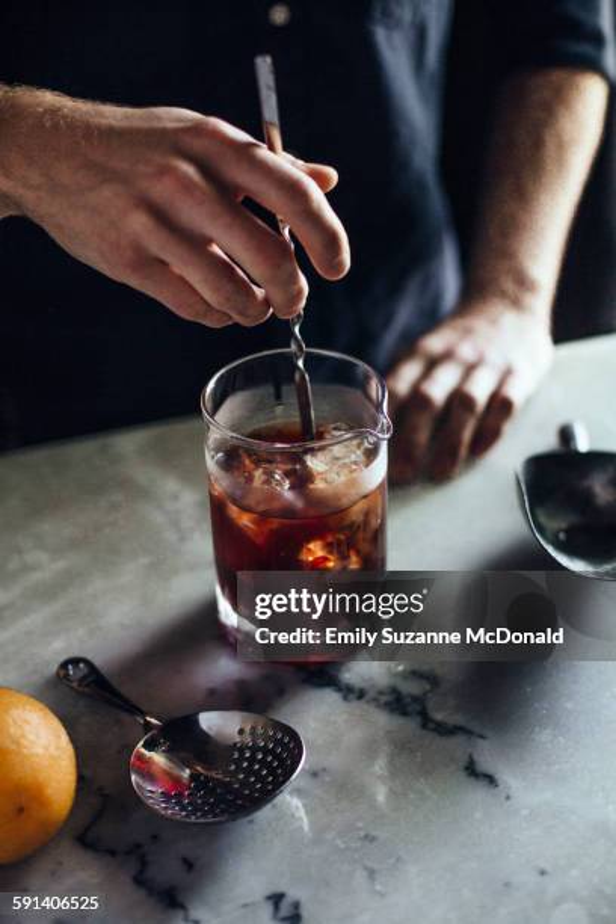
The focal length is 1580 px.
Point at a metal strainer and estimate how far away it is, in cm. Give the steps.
Location: (200, 754)
Opposite edges: (58, 675), (284, 787)
Size in the image = √((284 − 58)² + (787 − 675)²) = 252 px
True size ≈ 11.8 cm
Distance = focal length × true size ÷ size in the image = 1580 × 11.8 ÷ 252 = 74.0 cm
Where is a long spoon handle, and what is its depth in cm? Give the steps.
Location: (277, 148)
Opposite edges: (261, 55), (310, 438)
Size in the image = √((310 − 261)² + (438 − 55)²) = 386 px
True size ≈ 18.7 cm
Distance = focal length × true size ÷ size in the image = 1580 × 18.7 ÷ 386 = 76.5 cm
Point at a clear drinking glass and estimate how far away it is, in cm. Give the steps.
Location: (295, 471)
Opposite edges: (234, 637), (313, 351)
Size in the image = √((313 − 234)² + (637 − 351)²) = 297 px
True size ≈ 14.6 cm
Distance = focal length × true size ÷ size in the image = 1580 × 14.6 ÷ 297 = 77.7 cm
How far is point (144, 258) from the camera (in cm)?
76.6
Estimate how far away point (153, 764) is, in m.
0.738
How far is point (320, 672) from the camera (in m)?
0.800
